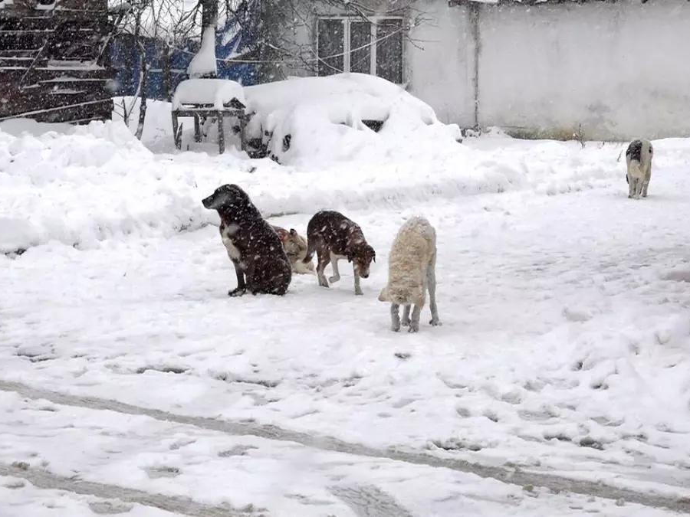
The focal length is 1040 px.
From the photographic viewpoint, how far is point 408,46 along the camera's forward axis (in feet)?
87.7

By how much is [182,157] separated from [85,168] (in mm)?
4838

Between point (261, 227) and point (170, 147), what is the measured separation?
13.3 meters

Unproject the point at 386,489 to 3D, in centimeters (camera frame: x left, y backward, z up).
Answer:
(-19, -480, -107)

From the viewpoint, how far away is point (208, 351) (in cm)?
741

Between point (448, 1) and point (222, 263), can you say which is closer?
point (222, 263)

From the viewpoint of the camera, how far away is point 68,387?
258 inches

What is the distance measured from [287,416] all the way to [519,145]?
19366 mm

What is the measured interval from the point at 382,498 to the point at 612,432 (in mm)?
1612

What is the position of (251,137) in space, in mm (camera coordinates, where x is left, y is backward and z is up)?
(1905, -21154, 2457)

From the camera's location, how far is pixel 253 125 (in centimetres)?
2111

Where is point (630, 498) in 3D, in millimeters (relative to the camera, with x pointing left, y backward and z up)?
(-1290, -4699, -1084)

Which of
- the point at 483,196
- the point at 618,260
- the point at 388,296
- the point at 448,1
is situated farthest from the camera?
the point at 448,1

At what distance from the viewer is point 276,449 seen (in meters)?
5.36

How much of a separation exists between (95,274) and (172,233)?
2332 mm

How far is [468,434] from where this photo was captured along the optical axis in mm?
5601

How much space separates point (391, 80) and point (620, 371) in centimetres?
2106

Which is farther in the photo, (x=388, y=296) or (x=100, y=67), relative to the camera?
(x=100, y=67)

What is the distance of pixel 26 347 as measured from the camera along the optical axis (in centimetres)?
757

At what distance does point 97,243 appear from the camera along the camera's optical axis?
11409mm

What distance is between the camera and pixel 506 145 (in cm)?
2448

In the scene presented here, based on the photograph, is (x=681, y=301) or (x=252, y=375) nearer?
(x=252, y=375)

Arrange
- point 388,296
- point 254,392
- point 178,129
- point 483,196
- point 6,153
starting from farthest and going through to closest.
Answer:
1. point 178,129
2. point 483,196
3. point 6,153
4. point 388,296
5. point 254,392
